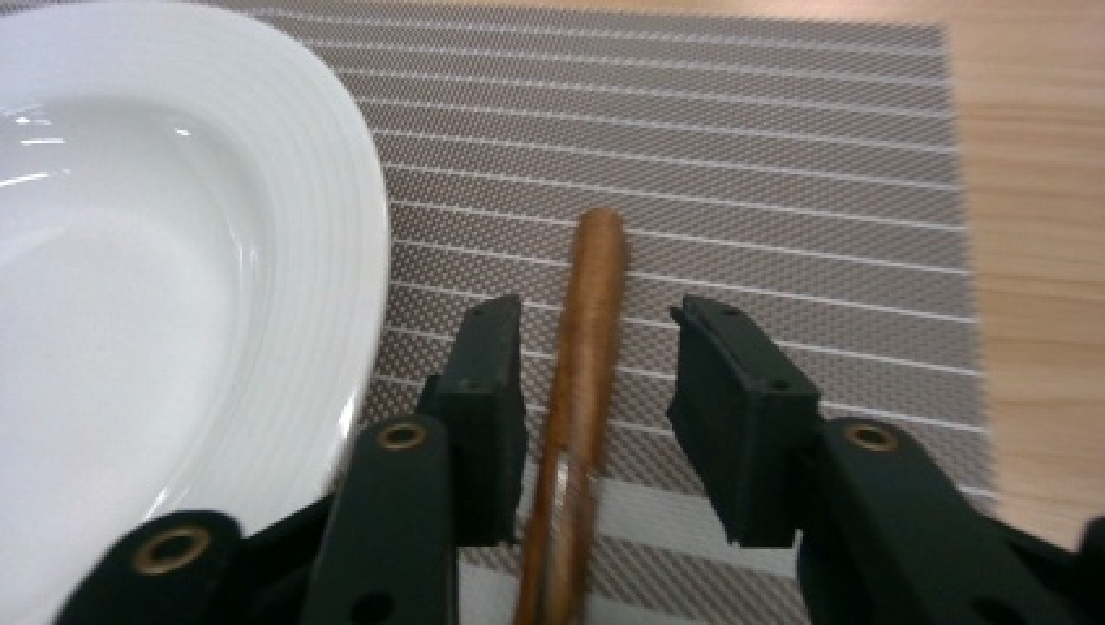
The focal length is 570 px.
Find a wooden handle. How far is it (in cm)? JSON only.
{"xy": [561, 519], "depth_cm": 11.2}
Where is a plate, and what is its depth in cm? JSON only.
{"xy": [196, 253], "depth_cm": 15.1}
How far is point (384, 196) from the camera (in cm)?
11.7
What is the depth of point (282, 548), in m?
0.062
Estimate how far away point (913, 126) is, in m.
0.152
